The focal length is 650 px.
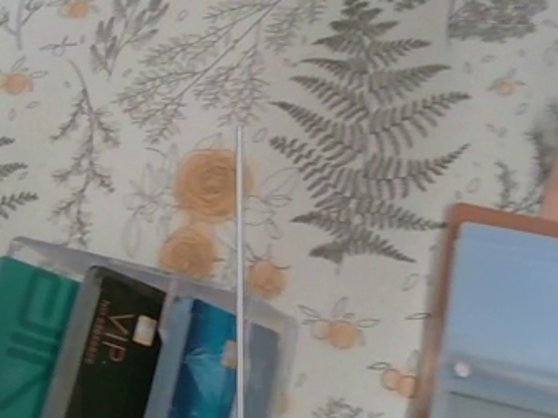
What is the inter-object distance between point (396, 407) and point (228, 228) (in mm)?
114

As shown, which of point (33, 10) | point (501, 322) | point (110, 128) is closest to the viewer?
point (501, 322)

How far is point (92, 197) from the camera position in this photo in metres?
0.328

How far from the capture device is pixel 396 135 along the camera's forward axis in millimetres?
339

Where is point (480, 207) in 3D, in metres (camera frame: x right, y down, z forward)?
(0.096, -0.001, 0.320)

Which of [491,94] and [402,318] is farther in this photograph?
[491,94]

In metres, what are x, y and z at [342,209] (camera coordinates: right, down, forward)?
(0.031, 0.000, 0.325)

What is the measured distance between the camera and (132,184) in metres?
0.330

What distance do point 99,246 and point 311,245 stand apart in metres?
0.105

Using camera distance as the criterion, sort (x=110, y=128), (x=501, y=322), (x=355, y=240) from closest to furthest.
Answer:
(x=501, y=322), (x=355, y=240), (x=110, y=128)

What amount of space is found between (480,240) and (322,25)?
14.7cm

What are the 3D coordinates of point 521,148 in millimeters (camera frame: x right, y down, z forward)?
(121, -30, 336)

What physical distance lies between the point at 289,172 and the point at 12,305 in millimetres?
152

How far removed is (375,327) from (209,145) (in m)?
0.125

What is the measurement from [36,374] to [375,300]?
15.5cm

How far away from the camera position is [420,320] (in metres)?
0.305

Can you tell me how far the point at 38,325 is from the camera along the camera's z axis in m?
0.246

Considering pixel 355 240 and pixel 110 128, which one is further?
pixel 110 128

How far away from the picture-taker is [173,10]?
370 mm

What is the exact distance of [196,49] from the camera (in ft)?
1.180

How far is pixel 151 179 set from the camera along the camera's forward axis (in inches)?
13.04

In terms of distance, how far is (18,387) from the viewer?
0.236 meters

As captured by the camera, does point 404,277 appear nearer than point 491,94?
Yes
